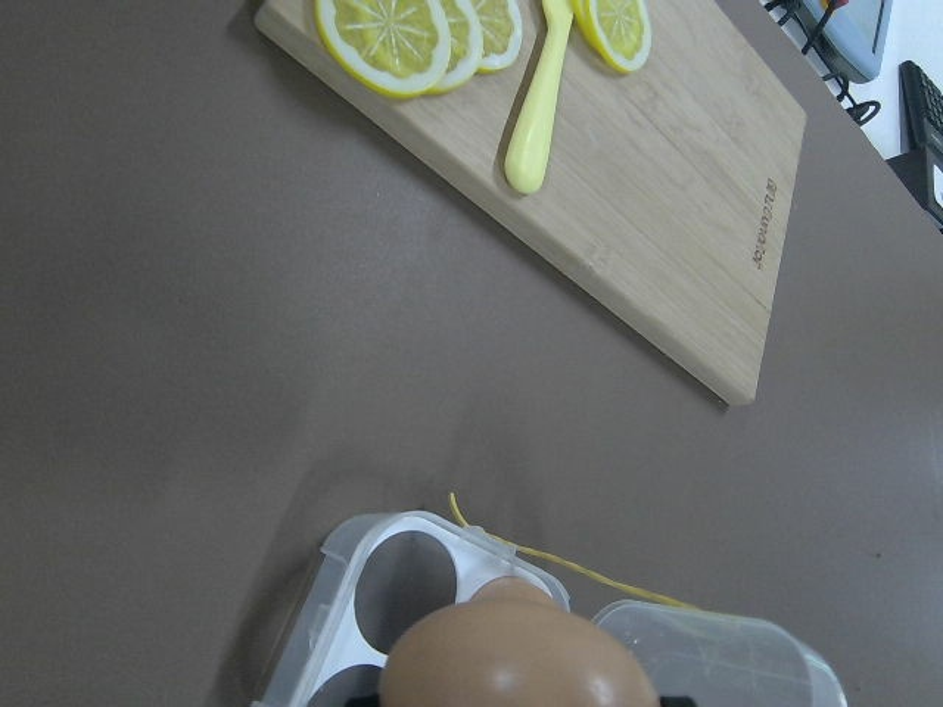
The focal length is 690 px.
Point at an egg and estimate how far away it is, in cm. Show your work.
Pixel: (503, 648)
Endpoints: (397, 642), (619, 642)
Span in the image = 619 - 397 = 222 px
Actual span ≈ 5.0 cm
Depth = focal length * actual span / span in the image = 690 * 5.0 / 222 = 15.5 cm
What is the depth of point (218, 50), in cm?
26.0
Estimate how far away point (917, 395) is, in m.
0.582
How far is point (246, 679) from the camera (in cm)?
23.4
